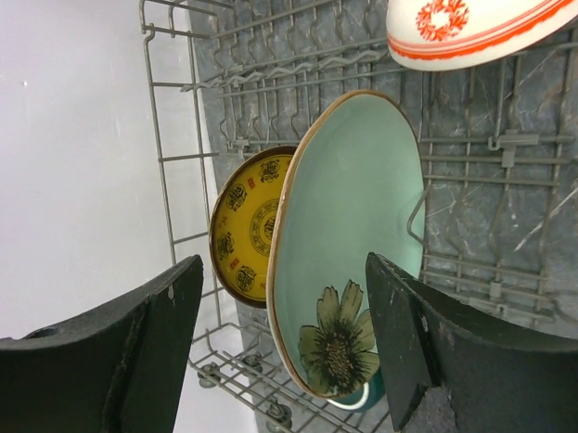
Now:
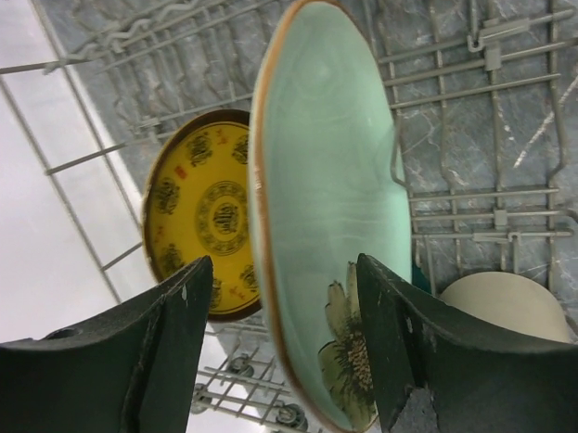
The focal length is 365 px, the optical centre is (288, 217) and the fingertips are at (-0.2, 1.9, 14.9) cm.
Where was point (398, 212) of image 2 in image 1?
[409, 261]
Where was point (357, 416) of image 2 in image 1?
[316, 384]
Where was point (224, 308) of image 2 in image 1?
[252, 294]
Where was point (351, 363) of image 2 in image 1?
[327, 352]
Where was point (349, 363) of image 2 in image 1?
[325, 351]
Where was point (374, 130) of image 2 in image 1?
[404, 191]
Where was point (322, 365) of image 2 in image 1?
[301, 336]
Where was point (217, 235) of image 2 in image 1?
[263, 238]
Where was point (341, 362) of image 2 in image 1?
[319, 346]
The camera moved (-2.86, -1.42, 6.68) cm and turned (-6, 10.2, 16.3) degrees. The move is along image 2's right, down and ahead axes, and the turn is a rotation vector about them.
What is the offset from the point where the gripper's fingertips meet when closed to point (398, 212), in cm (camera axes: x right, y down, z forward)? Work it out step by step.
Match in image 1: (409, 261)
Lens distortion: small
Without the rotation = (409, 261) rotated by (6, -10.2, -16.3) degrees = (343, 197)
Disparity in x = 343 - 398 = -55 px
Pixels from centre = 343 - 288 = 55 px
Depth = (focal length * move right - pixels from centre * move ahead) / disparity = (365 * (-2.86) - 55 * 6.68) / (-55) = (-1043.9 - 367.4) / (-55) = -1411.3 / (-55) = 25.7 cm
Right of the camera = (x - centre x) * depth / focal length = (398 - 288) * 25.7 / 365 = 7.7 cm
Down from the camera = (y - centre y) * depth / focal length = (212 - 217) * 25.7 / 365 = -0.4 cm
Offset = (right, down, depth) - fingertips = (7.7, -0.4, 25.7) - (-0.2, 1.9, 14.9) = (7.9, -2.3, 10.8) cm
Between the fingers? no
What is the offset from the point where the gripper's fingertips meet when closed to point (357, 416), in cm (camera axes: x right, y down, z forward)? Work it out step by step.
Match in image 1: (316, 384)
Lens distortion: small
Without the rotation = (316, 384) rotated by (6, -10.2, -16.3) degrees = (290, 334)
Disparity in y = 334 - 416 = -82 px
Pixels from centre = 334 - 217 = 117 px
Depth = (focal length * move down - pixels from centre * move ahead) / disparity = (365 * (-1.42) - 117 * 6.68) / (-82) = (-518.3 - 781.56) / (-82) = -1299.86 / (-82) = 15.9 cm
Right of the camera ~ 3.1 cm
Down from the camera ~ 8.8 cm
Offset = (right, down, depth) - fingertips = (3.1, 8.8, 15.9) - (-0.2, 1.9, 14.9) = (3.3, 6.9, 1.0) cm
Between the fingers? no
